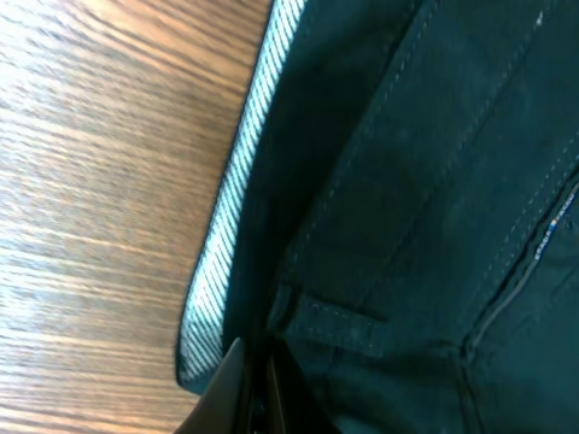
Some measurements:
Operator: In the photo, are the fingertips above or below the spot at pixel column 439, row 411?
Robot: Above
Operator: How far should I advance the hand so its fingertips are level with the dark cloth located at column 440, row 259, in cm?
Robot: About 6.0 centimetres
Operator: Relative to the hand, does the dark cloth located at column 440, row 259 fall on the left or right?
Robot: Right
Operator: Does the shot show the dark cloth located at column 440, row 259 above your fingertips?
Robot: Yes
